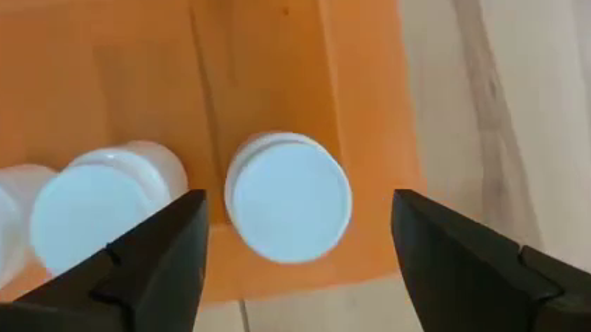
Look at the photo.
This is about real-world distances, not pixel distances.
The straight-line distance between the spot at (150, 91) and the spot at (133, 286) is 5.9 in.
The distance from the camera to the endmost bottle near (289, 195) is 5.2 in.
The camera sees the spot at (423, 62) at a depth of 8.2 in.
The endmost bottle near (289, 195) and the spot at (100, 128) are 4.3 in apart.
